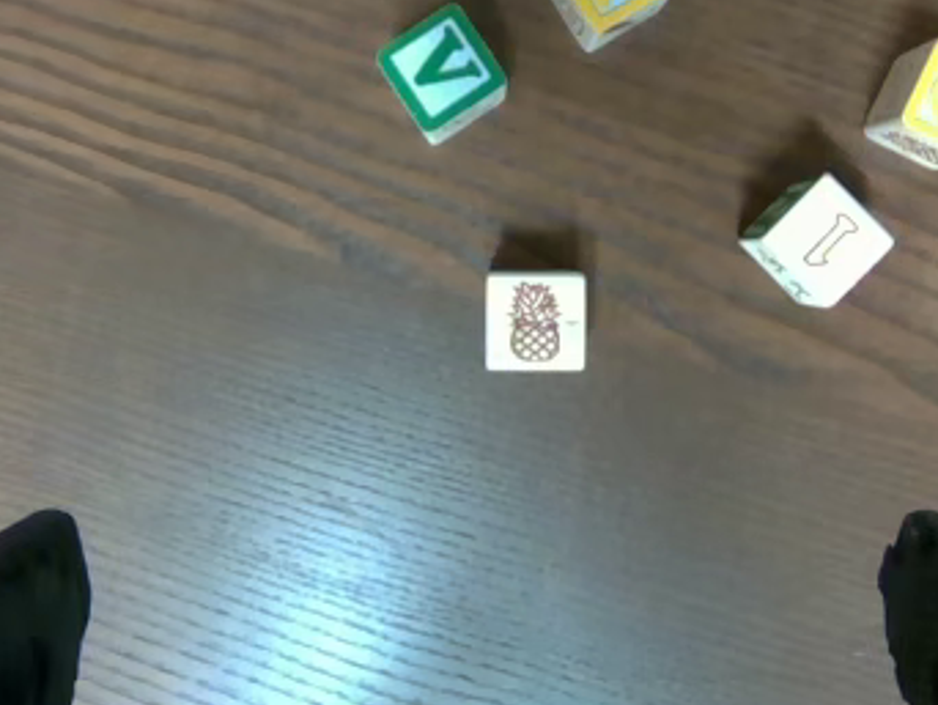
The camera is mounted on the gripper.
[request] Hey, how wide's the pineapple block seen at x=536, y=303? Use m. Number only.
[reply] 0.030
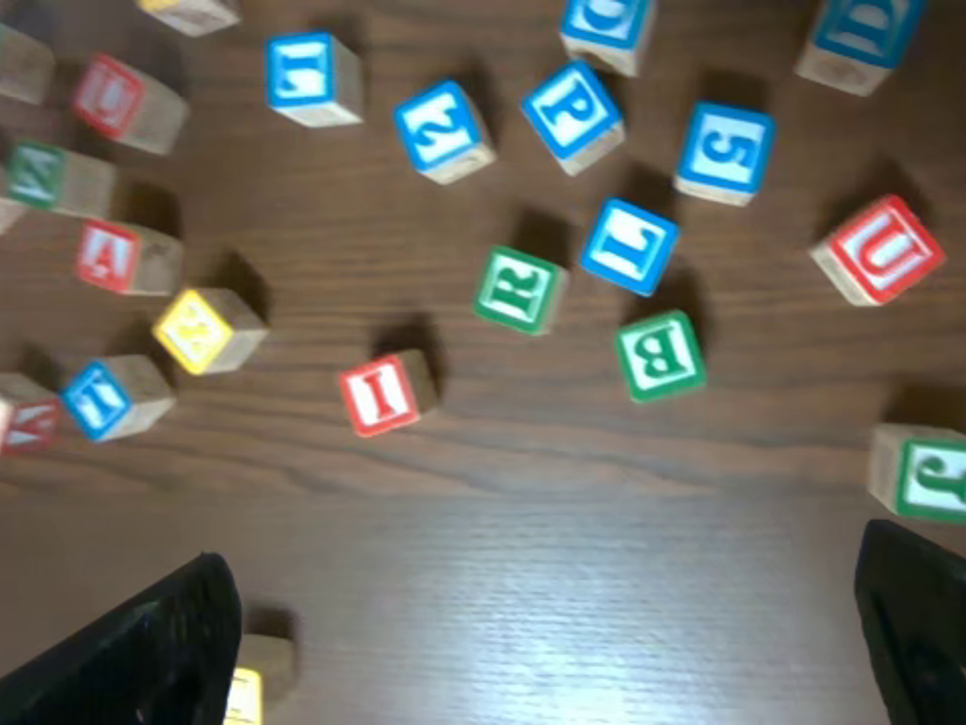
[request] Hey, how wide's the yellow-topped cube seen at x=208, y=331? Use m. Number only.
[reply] 0.042
